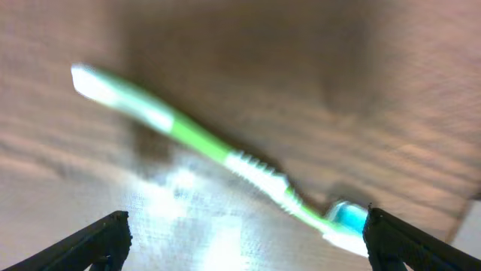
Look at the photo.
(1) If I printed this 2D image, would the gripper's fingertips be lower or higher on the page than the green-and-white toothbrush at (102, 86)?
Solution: lower
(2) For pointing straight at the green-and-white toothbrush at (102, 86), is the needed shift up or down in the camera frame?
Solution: up
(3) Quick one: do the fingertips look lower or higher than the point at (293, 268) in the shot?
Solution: higher
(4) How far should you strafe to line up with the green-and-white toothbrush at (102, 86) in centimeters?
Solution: left 6.5
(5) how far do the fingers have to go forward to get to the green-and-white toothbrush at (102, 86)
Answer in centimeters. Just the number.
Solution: 4.2
